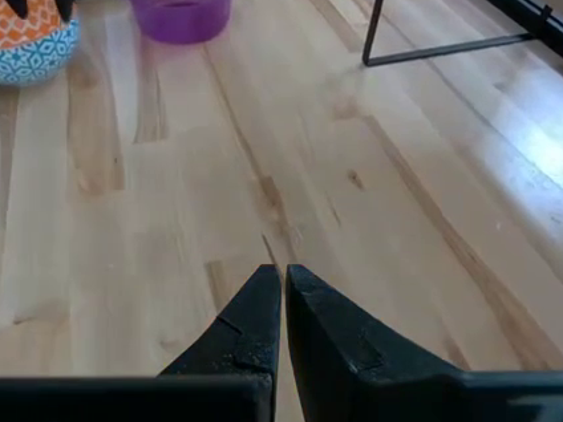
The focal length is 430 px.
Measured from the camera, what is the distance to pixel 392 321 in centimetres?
26.3

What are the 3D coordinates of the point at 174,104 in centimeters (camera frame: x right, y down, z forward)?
(-9.6, -9.6, 38.5)

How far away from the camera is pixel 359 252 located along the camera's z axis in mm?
294

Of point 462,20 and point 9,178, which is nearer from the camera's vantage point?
point 9,178

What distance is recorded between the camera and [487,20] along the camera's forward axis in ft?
1.637

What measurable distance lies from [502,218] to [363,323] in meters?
0.281

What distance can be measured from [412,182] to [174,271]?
18.7cm

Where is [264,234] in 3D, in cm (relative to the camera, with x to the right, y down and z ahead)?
(-1.2, 1.6, 30.0)

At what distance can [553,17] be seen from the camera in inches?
18.88

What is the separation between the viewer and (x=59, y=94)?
0.387 metres

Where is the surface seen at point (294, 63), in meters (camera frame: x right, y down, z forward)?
(0.011, -0.145, 0.432)

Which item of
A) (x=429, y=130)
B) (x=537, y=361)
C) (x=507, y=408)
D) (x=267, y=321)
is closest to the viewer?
(x=507, y=408)

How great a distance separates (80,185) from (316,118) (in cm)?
20.1

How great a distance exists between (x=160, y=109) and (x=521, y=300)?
1.016 ft

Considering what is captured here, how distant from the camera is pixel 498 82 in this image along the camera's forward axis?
42.4 centimetres

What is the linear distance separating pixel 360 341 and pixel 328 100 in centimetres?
35.0

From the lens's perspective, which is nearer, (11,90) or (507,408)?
(507,408)

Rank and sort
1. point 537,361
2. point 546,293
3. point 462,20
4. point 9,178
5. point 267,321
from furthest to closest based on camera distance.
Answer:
point 462,20 → point 9,178 → point 546,293 → point 537,361 → point 267,321

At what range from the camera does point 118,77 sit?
40.7 centimetres

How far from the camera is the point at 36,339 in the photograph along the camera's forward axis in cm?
24.2

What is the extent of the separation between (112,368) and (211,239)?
102 millimetres

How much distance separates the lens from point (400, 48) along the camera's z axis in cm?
45.6

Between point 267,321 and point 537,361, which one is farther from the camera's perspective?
point 537,361
